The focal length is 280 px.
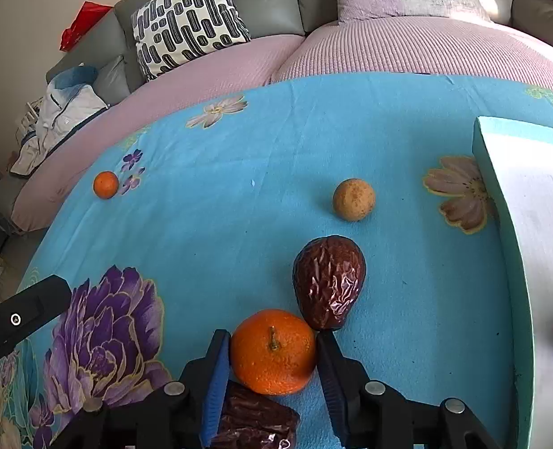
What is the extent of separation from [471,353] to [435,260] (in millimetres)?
53

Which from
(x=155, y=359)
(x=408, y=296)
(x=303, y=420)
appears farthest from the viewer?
(x=155, y=359)

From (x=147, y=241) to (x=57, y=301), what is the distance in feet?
0.40

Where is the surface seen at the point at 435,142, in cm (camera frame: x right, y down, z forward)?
(12.3, -6.9, 18.3)

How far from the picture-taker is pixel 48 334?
18.7 cm

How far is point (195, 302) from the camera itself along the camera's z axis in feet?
0.52

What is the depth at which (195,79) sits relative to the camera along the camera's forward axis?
53.7 centimetres

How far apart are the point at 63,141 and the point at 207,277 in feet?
4.39

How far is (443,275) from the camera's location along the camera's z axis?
0.396 ft

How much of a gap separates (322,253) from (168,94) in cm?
60.2

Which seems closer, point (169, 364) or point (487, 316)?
point (487, 316)

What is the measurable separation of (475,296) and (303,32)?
935mm

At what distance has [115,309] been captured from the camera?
6.97 inches

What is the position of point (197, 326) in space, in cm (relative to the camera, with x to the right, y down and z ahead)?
(-4.7, 5.9, 14.8)

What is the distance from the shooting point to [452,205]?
0.476 feet

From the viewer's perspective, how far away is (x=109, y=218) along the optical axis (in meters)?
0.27

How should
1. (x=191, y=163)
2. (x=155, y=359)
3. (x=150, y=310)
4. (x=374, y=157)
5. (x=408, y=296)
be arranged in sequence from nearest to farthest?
(x=408, y=296) → (x=155, y=359) → (x=150, y=310) → (x=374, y=157) → (x=191, y=163)

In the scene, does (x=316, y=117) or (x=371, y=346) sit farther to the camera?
(x=316, y=117)

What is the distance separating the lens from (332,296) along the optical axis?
0.11m

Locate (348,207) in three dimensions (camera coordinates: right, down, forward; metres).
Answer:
(0.041, -0.010, 0.153)

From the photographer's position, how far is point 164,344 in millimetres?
146

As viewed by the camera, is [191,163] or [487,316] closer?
[487,316]

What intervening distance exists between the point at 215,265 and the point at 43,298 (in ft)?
0.36
